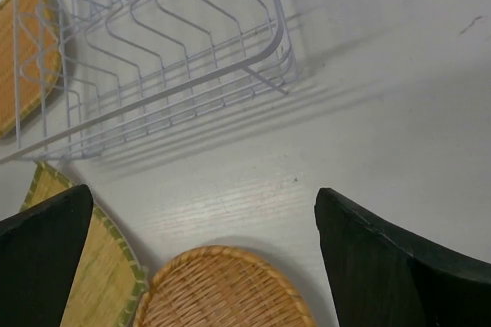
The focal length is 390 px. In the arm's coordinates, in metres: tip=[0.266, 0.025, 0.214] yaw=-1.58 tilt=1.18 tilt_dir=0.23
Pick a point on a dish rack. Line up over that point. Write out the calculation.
Dish rack: at (164, 3)
Going straight down, the gripper lands at: (333, 221)
Gap right in the picture ≈ -0.168 m
Gap up in the picture ≈ 0.244 m
Picture right, in the arm's axes = (cos(yaw), sin(yaw)) = (cos(-1.58), sin(-1.58)) = (-0.009, -1.000)
Picture up, in the arm's axes = (-sin(yaw), cos(yaw)) = (1.000, -0.009)
Move = gap right × picture right + gap up × picture up = -0.168 × (-0.009, -1.000) + 0.244 × (1.000, -0.009) = (0.246, 0.166) m
Goal = tip + move = (0.266, 0.025) + (0.246, 0.166) = (0.512, 0.191) m
Length of the move = √(0.246² + 0.166²) = 0.297 m
Lined up already (within 0.02 m)? 0.297 ≥ 0.02, so no
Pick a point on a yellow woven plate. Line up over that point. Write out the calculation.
Yellow woven plate: at (222, 320)
Going straight down, the gripper lands at: (333, 221)
Gap right in the picture ≈ -0.094 m
Gap up in the picture ≈ -0.082 m
Picture right, in the arm's axes = (cos(yaw), sin(yaw)) = (cos(-1.58), sin(-1.58)) = (-0.009, -1.000)
Picture up, in the arm's axes = (-sin(yaw), cos(yaw)) = (1.000, -0.009)
Move = gap right × picture right + gap up × picture up = -0.094 × (-0.009, -1.000) + (-0.082) × (1.000, -0.009) = (-0.081, 0.095) m
Goal = tip + move = (0.266, 0.025) + (-0.081, 0.095) = (0.185, 0.120) m
Length of the move = √((-0.081)² + 0.095²) = 0.125 m
Lined up already (within 0.02 m)? 0.125 ≥ 0.02, so no
